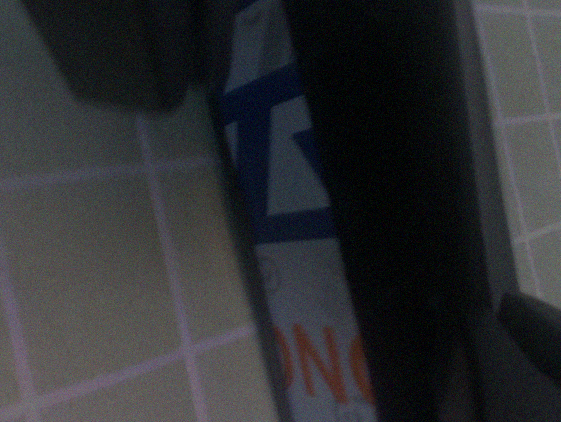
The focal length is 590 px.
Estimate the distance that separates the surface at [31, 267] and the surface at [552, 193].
~8.4 in
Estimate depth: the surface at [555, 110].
~11.0 in
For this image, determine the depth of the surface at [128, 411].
~5.5 in
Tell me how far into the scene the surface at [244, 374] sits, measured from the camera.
~6.4 in
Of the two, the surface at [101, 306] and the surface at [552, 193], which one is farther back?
the surface at [552, 193]
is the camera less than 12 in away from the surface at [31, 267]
yes
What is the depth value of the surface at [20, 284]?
~5.2 in
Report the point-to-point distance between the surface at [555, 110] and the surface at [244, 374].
~7.9 in
